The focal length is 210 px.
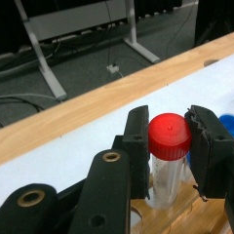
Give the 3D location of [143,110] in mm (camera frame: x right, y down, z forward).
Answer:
(13, -3, 97)

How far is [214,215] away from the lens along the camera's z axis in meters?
0.19

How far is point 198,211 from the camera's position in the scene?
0.652 ft

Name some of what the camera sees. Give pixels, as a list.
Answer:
- wooden rack (186, 209)
- clear tube (169, 146)

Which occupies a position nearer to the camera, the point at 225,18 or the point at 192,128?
the point at 192,128

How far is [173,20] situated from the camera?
2.17 metres

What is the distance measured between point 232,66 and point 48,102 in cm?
121.3

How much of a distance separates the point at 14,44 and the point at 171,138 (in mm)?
2118

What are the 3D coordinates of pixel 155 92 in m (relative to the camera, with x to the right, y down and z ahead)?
(0.068, -0.044, 0.366)

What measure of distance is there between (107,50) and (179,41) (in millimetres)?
628

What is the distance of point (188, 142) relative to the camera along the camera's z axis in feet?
0.28

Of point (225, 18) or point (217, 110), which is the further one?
point (225, 18)

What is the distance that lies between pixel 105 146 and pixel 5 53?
1.95 m

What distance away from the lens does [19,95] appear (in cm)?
151.0

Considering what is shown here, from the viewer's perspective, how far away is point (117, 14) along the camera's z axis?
66.17 inches

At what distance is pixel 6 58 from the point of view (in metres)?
1.89

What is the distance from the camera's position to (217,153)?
68 millimetres

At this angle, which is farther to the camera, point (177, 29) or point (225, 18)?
point (177, 29)
